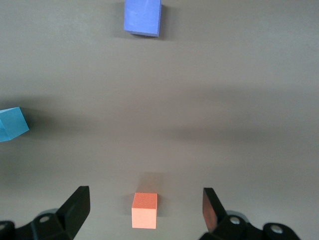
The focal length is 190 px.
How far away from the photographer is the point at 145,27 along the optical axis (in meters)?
0.336

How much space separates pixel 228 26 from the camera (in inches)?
15.24

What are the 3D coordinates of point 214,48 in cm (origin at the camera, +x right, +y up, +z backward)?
(11.1, 15.0, -40.1)

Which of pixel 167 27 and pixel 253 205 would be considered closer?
pixel 167 27

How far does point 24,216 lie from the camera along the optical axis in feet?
1.842

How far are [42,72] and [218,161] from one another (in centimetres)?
46.4

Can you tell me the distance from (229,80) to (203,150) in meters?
0.178

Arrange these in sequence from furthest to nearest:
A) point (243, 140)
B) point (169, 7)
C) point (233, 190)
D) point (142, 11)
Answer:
point (233, 190), point (243, 140), point (169, 7), point (142, 11)

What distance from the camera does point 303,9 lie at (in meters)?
0.374

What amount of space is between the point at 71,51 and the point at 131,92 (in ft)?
0.500

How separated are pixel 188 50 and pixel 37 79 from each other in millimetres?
341

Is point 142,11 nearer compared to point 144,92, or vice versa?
point 142,11

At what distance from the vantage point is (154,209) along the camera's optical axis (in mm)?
470

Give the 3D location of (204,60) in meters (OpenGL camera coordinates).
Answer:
(0.094, 0.128, -0.409)

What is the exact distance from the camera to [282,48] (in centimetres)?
39.8

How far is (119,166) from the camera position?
1.636 ft

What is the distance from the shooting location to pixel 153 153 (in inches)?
19.06
